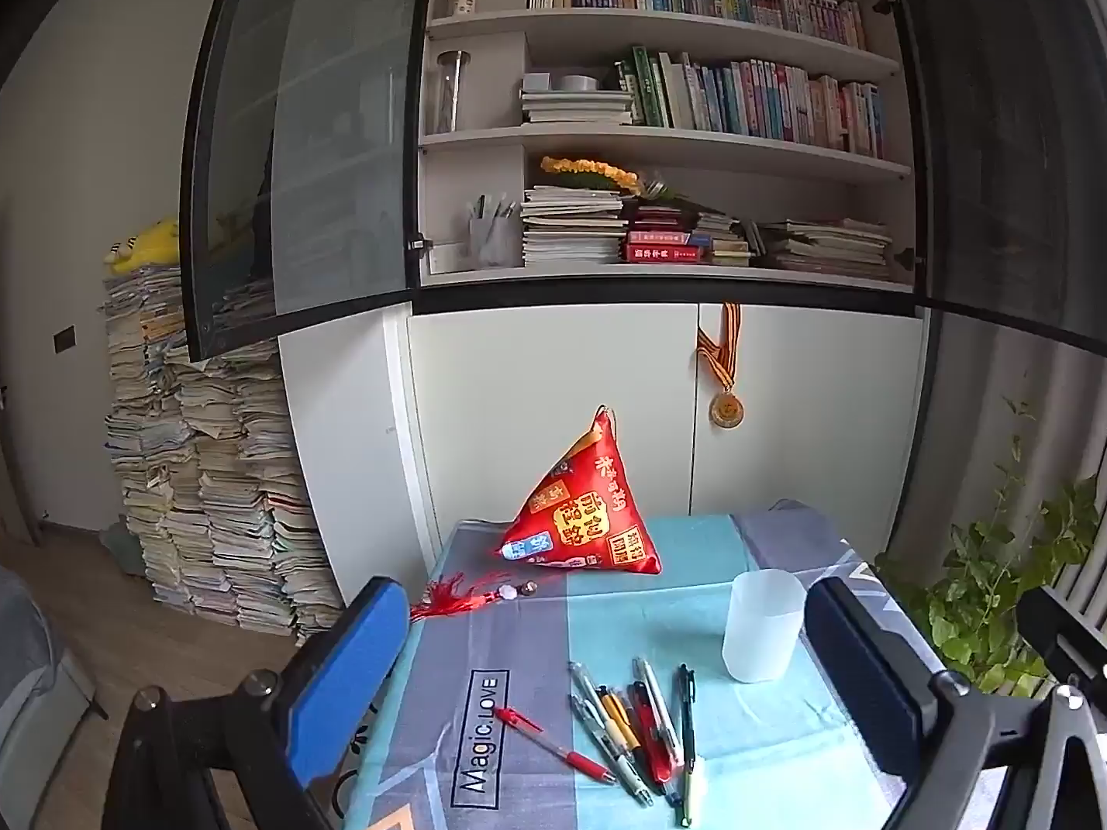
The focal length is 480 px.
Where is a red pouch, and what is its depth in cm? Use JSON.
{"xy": [577, 521], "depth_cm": 53.9}
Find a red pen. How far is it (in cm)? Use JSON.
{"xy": [513, 718], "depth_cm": 36.8}
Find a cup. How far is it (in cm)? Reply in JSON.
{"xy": [767, 598], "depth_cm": 43.8}
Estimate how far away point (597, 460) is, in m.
0.563
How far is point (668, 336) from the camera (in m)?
0.814
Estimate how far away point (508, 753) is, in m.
0.336
